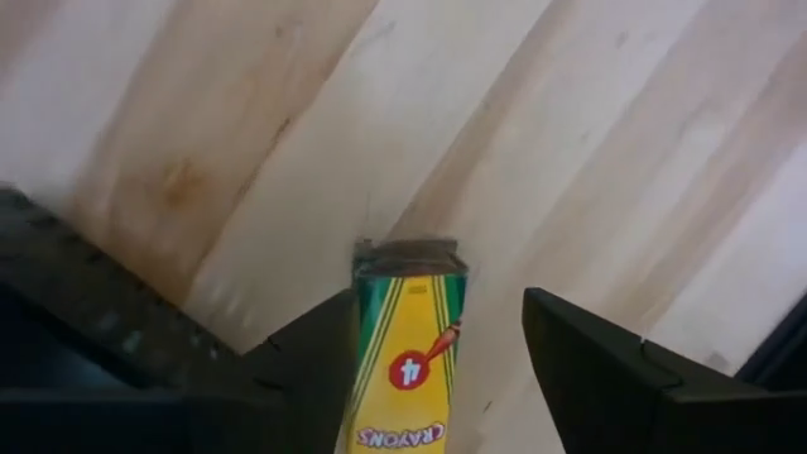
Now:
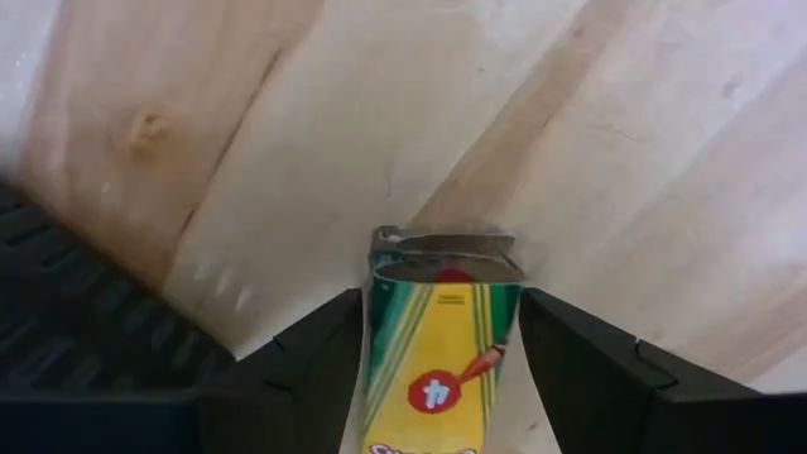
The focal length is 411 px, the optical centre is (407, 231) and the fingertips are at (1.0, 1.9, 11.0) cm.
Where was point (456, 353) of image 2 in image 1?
[423, 335]
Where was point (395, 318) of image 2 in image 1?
[376, 308]
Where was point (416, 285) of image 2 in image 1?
[391, 279]
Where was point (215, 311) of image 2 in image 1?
[225, 324]
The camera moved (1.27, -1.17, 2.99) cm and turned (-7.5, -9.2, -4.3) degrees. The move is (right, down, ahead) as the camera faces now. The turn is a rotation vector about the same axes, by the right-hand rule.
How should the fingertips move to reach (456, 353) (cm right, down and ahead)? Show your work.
Same point in image 1: (423, 335)
Lens distortion: small
With the camera's turn undone = (423, 335) rotated by (7.5, 9.2, 4.3) degrees = (483, 284)
Shift in y = 284 − 353 = -69 px
Pixels from centre = 284 − 231 = 53 px
Depth = (focal length × move down − pixels from centre × move ahead) / shift = (411 × (-1.17) − 53 × 2.99) / (-69) = (-480.87 − 158.47) / (-69) = -639.34 / (-69) = 9.3 cm
Right of the camera = (x − centre x) × depth / focal length = (456 − 407) × 9.3 / 411 = 1.1 cm
Down from the camera = (y − centre y) × depth / focal length = (353 − 231) × 9.3 / 411 = 2.8 cm
Offset = (right, down, depth) − fingertips = (1.1, 2.8, 9.3) − (1.0, 1.9, 11.0) = (0.1, 0.9, -1.7) cm
Between the fingers? yes
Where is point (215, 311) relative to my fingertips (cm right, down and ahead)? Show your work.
Same point in image 1: (225, 324)
Lens distortion: small
With the camera's turn undone = (225, 324) rotated by (7.5, 9.2, 4.3) degrees = (298, 255)
Shift in x = 298 − 215 = 83 px
Pixels from centre = 298 − 407 = -109 px
Depth = (focal length × move right − pixels from centre × move ahead) / shift = (411 × 1.27 − (-109) × 2.99) / 83 = (521.97 − (-325.91)) / 83 = 847.88 / 83 = 10.2 cm
Right of the camera = (x − centre x) × depth / focal length = (215 − 407) × 10.2 / 411 = -4.8 cm
Down from the camera = (y − centre y) × depth / focal length = (311 − 231) × 10.2 / 411 = 2.0 cm
Offset = (right, down, depth) − fingertips = (-4.8, 2.0, 10.2) − (1.0, 1.9, 11.0) = (-5.8, 0.1, -0.8) cm
Between the fingers? no
